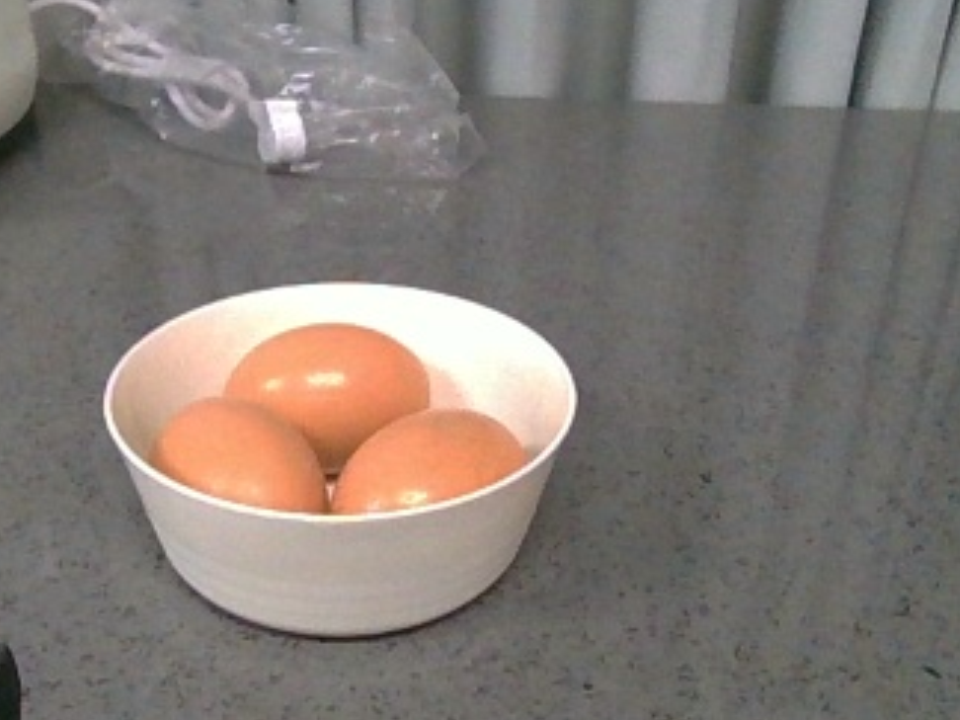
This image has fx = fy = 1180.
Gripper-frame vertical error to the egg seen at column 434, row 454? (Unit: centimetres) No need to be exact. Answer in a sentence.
Go 8 cm down.

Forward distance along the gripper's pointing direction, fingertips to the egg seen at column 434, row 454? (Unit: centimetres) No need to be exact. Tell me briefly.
The egg seen at column 434, row 454: 16 cm.

